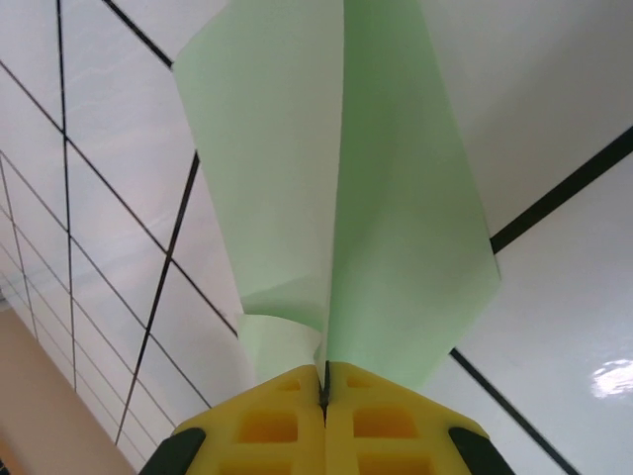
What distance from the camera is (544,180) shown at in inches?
3.44

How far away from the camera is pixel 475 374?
0.121m

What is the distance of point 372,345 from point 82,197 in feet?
0.712

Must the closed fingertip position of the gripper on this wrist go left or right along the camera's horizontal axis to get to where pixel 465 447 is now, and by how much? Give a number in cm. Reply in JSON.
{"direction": "right", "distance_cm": 2.0}

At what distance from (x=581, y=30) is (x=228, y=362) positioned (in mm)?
210

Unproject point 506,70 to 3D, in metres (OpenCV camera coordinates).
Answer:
(0.041, -0.037, 0.083)

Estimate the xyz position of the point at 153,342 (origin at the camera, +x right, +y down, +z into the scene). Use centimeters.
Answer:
(-11.8, 7.4, 28.3)

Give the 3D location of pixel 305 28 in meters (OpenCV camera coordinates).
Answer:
(-0.003, -0.058, 0.106)

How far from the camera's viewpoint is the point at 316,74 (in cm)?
11.0

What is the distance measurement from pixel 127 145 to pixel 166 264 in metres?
0.067

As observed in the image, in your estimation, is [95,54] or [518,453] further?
[95,54]

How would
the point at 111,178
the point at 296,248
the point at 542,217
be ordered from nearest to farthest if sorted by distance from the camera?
the point at 542,217
the point at 296,248
the point at 111,178

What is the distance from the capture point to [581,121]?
79 mm

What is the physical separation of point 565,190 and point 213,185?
0.402ft

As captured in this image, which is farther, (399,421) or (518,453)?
(518,453)

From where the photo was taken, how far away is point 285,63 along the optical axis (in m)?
0.115

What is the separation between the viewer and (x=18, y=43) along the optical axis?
214mm

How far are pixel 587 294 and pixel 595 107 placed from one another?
0.043 m

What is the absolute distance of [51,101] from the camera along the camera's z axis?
0.719 ft

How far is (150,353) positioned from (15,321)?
50.0 cm

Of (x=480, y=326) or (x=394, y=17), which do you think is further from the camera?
(x=480, y=326)

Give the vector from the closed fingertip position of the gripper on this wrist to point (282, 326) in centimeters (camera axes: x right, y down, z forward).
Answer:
(-1.7, 0.2, 7.7)

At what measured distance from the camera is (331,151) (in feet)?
0.387

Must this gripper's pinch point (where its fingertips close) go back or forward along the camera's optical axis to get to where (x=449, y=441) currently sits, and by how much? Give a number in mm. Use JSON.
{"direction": "back", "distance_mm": 35}

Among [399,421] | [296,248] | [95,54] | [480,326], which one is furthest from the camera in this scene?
[95,54]

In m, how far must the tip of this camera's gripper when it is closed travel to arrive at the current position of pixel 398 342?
0.044

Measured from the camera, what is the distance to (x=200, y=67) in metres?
0.137
